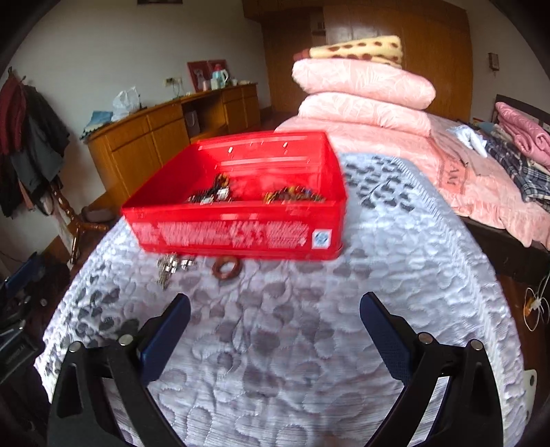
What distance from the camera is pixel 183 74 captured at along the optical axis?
5.805 feet

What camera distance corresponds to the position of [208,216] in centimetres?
18.2

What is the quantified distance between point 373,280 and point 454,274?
0.102 m

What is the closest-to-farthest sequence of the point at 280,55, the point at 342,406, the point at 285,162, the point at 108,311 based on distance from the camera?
the point at 342,406, the point at 108,311, the point at 285,162, the point at 280,55

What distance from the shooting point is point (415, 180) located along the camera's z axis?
31.0 cm

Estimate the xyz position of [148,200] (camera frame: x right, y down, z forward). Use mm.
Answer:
(-172, -46, 247)

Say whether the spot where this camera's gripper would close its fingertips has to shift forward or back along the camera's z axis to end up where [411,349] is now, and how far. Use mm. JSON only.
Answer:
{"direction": "back", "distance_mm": 73}

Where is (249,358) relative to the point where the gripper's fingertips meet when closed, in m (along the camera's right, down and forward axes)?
(-0.020, 0.056, 0.009)

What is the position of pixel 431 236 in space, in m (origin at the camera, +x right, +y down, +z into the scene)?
(0.191, 0.003, 0.207)

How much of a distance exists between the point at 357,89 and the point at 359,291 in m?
0.898

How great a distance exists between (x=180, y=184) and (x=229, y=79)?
2471 mm

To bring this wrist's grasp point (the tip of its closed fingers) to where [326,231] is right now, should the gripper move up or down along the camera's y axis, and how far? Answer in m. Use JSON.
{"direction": "up", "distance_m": 0.039}

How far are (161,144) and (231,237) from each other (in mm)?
1697

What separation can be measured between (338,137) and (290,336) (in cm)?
74.5

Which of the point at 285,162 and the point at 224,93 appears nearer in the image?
the point at 285,162

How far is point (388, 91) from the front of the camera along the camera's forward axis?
2.097ft

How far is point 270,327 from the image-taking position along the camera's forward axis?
0.157 m

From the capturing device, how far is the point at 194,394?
114 mm

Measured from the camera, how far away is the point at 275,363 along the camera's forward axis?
0.439 feet

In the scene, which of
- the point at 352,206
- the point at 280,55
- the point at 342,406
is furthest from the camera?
the point at 280,55

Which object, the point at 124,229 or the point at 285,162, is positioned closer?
the point at 124,229

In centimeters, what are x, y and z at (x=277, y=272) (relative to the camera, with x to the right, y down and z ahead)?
(0.3, 3.6, 20.0)

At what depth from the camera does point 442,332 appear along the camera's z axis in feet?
0.403

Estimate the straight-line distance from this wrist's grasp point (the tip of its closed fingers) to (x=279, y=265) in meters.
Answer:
0.077

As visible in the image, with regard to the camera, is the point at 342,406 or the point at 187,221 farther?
the point at 187,221

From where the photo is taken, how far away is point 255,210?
17.2 cm

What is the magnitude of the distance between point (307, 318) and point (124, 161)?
1.632 metres
